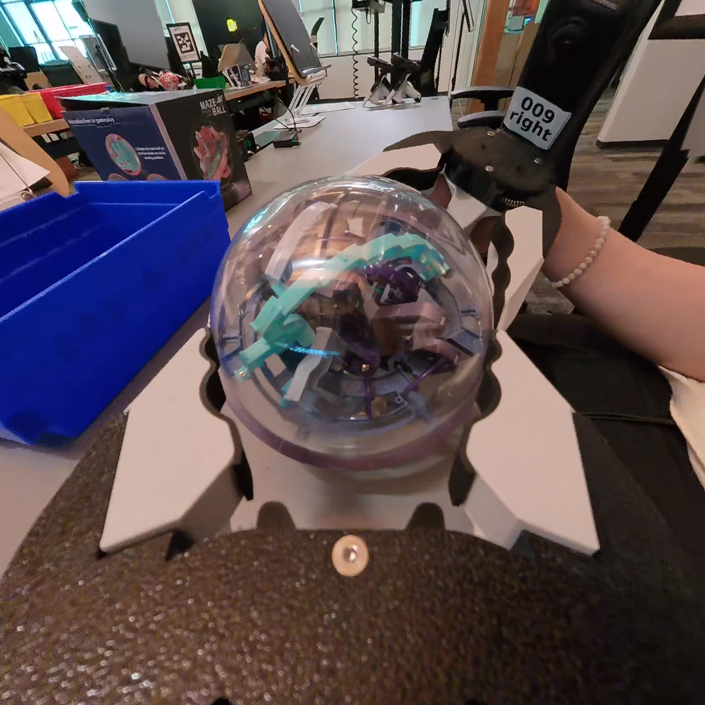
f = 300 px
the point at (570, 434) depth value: 7.7 centimeters
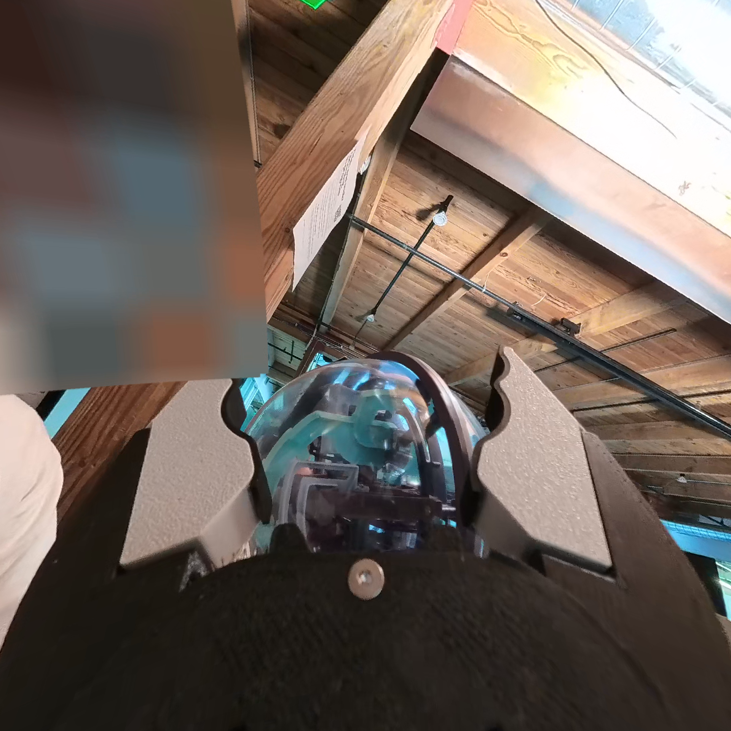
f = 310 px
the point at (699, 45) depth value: 97.7 centimeters
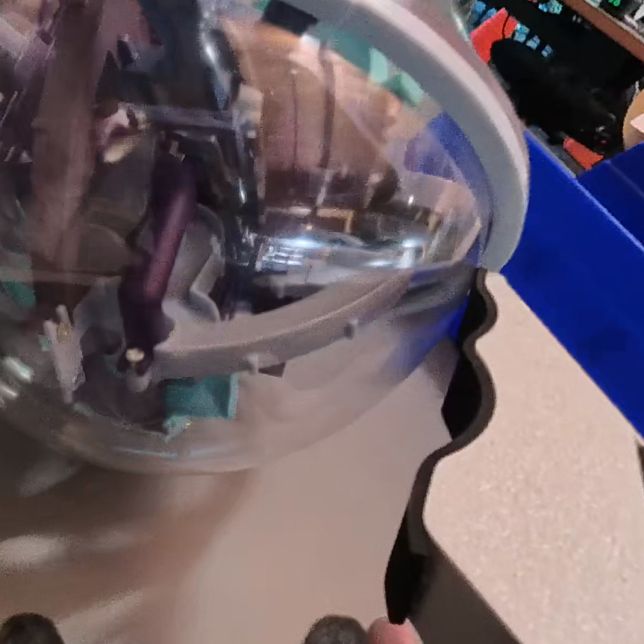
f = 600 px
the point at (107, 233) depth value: 9.9 centimeters
